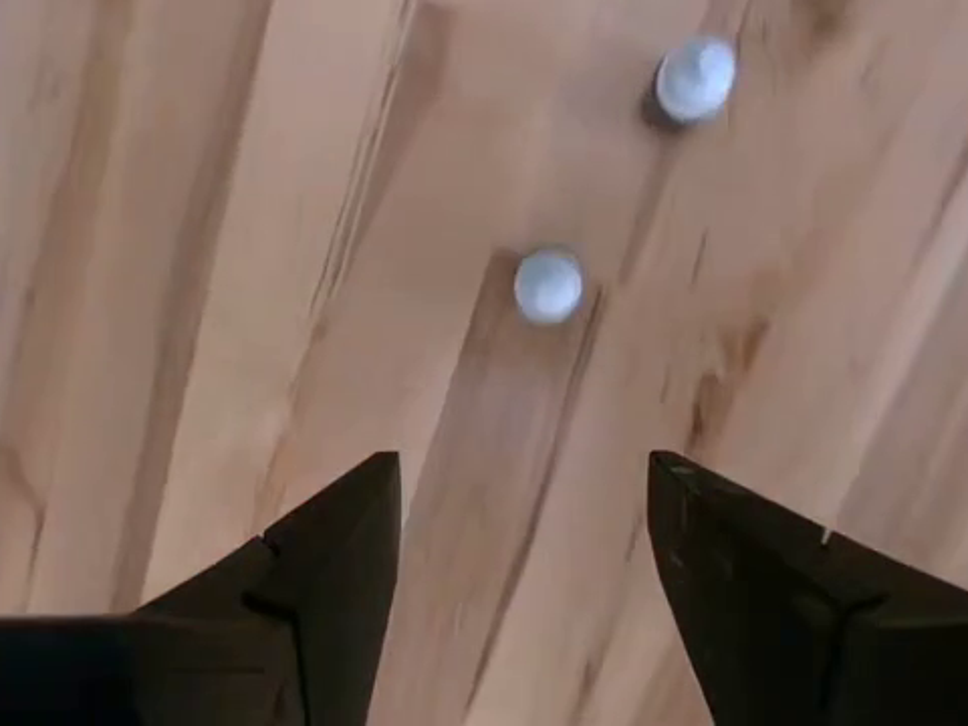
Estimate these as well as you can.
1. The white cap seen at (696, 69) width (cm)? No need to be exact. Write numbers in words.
Two centimetres.
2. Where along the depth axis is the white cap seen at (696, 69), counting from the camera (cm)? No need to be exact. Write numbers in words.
Fifteen centimetres.
